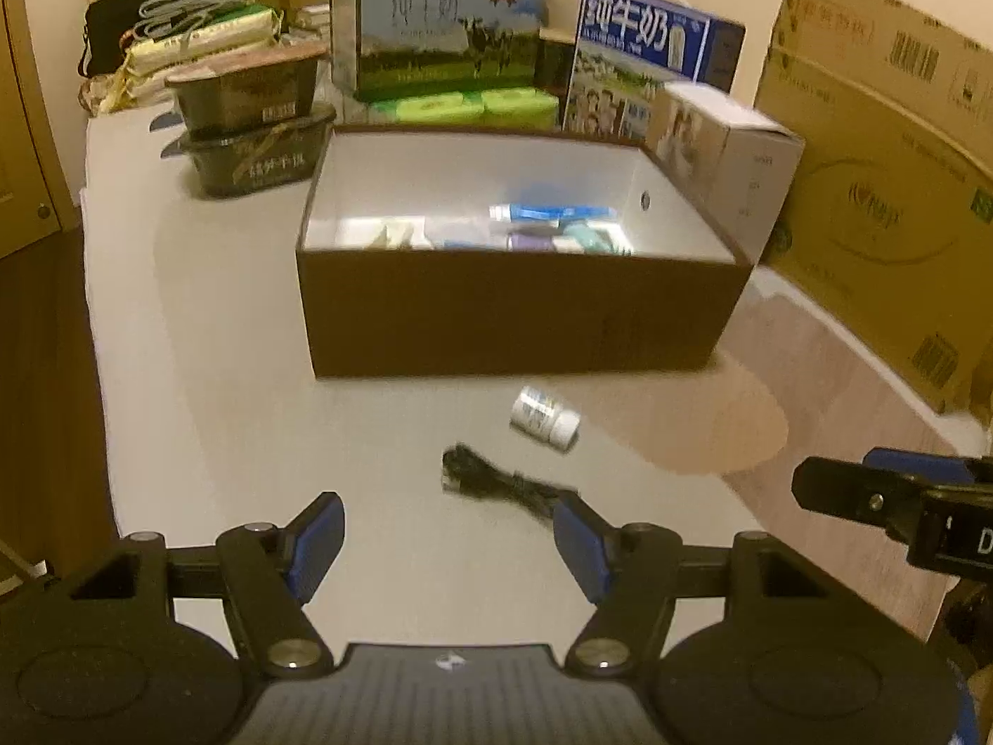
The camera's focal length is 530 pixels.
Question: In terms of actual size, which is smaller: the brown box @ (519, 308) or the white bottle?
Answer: white bottle

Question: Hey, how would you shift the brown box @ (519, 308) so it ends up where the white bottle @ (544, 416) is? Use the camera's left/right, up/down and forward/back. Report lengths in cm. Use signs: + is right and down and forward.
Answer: 1.7, 7.5, -0.2

